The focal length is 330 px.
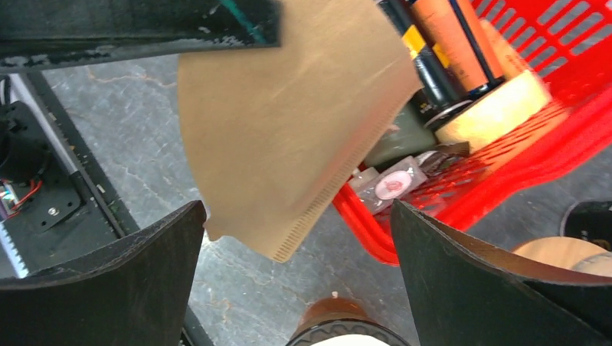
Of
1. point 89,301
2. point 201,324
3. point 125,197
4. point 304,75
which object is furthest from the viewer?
point 125,197

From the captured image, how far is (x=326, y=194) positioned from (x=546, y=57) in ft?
1.169

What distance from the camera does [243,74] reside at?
108mm

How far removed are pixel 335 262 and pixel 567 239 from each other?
9.07 inches

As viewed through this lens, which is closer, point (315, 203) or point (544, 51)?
point (315, 203)

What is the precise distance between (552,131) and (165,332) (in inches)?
8.87

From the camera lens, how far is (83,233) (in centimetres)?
42.6

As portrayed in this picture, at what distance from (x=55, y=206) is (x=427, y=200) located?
1.507 feet

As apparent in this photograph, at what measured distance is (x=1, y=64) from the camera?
2.80 inches

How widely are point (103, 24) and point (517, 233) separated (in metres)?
0.461

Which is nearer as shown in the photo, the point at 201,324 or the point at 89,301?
the point at 89,301

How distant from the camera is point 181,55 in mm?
99

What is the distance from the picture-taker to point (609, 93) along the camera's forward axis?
0.196 m

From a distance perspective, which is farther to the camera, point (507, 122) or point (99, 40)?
point (507, 122)

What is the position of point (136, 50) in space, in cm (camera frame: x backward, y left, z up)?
(-8.6, 4.5, 3.2)

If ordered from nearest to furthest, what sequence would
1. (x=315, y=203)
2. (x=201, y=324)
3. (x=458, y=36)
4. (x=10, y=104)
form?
(x=315, y=203) < (x=458, y=36) < (x=201, y=324) < (x=10, y=104)

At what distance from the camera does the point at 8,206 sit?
1.449 ft

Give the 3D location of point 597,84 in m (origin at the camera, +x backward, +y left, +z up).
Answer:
(-0.248, -0.219, 0.066)

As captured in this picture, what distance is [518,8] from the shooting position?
0.346 m

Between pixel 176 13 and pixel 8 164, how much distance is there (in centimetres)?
44.6

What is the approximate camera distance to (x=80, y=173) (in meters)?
0.448

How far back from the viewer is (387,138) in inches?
14.34

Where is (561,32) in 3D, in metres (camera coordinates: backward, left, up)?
(-0.324, -0.250, 0.138)
